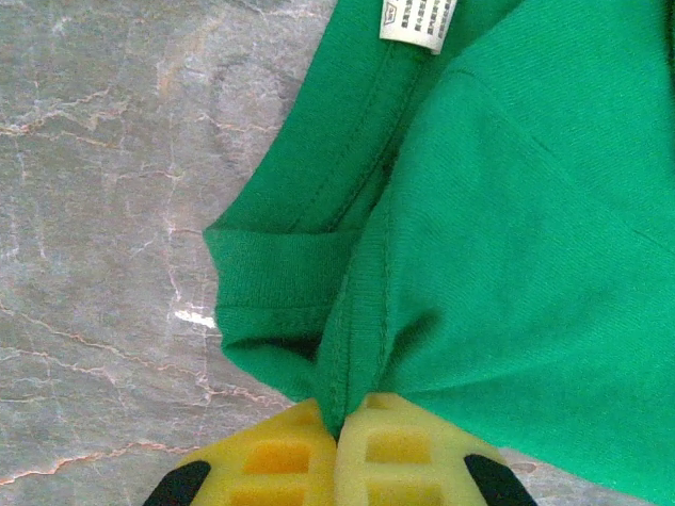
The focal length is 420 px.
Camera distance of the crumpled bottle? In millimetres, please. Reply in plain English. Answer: I can't tell, because I don't see any crumpled bottle.
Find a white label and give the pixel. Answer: x=419, y=19
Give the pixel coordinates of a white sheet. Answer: This image doesn't seem to have a white sheet in it.
